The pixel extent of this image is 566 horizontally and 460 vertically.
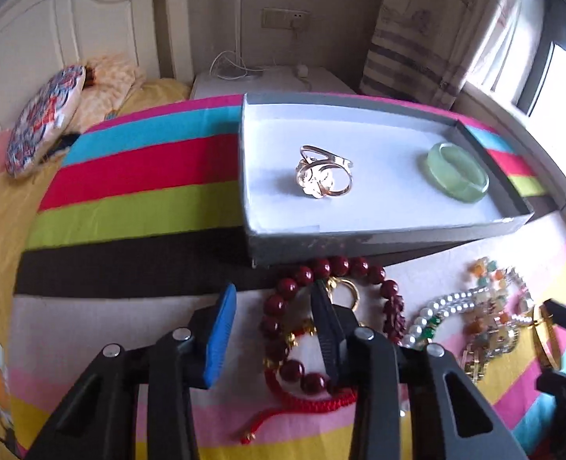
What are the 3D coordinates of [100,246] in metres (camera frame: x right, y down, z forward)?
(-0.129, 0.012, 0.137)

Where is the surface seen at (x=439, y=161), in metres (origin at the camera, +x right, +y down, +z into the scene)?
(0.152, -0.066, 0.195)

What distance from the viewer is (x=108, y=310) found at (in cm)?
11.2

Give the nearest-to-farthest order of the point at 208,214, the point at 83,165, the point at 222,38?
the point at 208,214 < the point at 83,165 < the point at 222,38

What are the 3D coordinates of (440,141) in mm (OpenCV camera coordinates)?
(208, -116, 255)

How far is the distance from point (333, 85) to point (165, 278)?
0.787 m

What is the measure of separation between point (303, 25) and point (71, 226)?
3.141 feet

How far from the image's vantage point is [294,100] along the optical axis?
22.2cm

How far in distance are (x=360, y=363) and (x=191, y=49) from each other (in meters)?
0.958

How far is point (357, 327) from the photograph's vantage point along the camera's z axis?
0.082 meters

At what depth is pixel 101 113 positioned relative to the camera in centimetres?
47.0

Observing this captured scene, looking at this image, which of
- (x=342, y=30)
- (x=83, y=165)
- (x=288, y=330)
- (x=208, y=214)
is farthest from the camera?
(x=342, y=30)

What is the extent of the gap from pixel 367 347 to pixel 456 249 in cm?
14.2

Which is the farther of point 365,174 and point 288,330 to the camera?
point 365,174

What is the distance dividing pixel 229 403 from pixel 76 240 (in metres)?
0.158

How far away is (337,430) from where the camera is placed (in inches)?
3.47

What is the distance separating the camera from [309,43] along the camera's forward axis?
73.3 centimetres

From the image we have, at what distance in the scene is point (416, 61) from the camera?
0.522 metres

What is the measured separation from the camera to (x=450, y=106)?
461 mm

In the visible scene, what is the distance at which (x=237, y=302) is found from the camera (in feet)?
0.414

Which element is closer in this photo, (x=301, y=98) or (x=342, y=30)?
(x=301, y=98)

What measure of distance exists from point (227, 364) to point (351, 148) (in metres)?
0.203

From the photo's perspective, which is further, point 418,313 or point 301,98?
point 301,98
